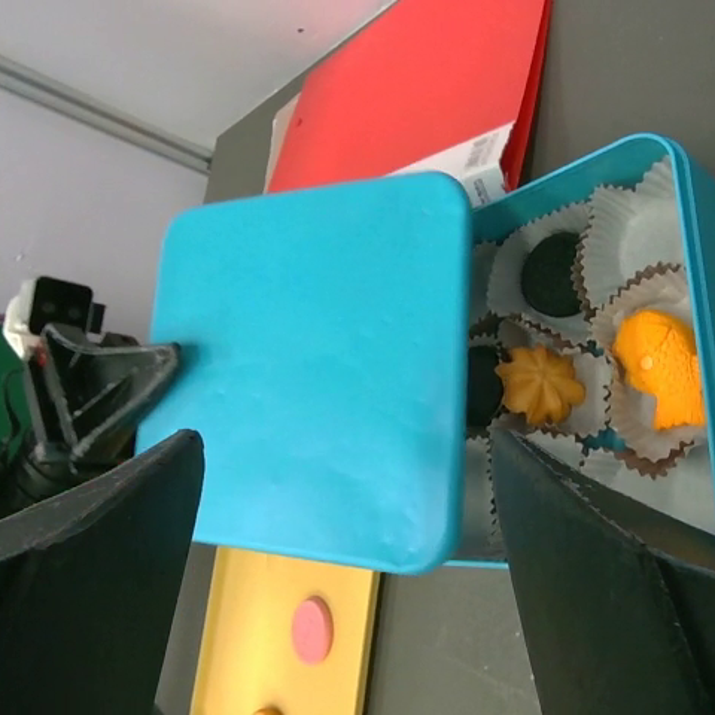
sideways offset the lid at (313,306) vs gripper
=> left by 19 mm
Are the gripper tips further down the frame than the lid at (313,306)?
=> yes
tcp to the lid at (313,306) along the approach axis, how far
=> 124 mm
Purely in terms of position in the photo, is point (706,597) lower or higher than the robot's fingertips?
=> lower
